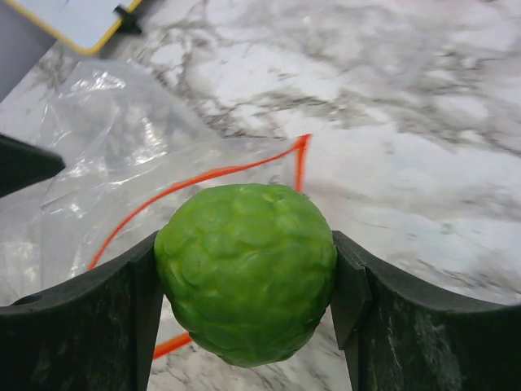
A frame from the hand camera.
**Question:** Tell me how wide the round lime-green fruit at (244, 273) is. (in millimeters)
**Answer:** Around 63 mm.

